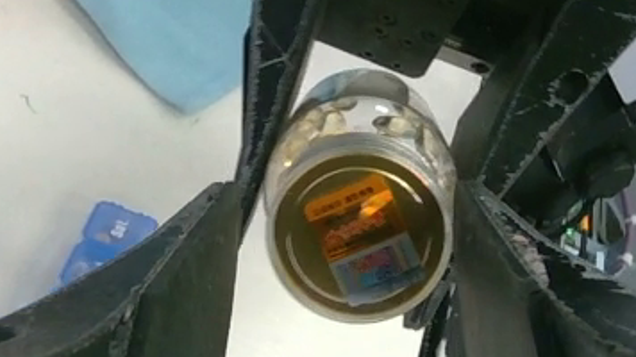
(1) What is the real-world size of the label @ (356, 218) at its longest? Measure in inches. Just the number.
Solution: 1.0
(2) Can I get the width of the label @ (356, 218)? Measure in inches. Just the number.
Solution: 0.7
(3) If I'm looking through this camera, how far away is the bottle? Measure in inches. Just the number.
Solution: 5.8
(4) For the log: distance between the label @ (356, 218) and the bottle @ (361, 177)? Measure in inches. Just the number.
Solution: 0.4
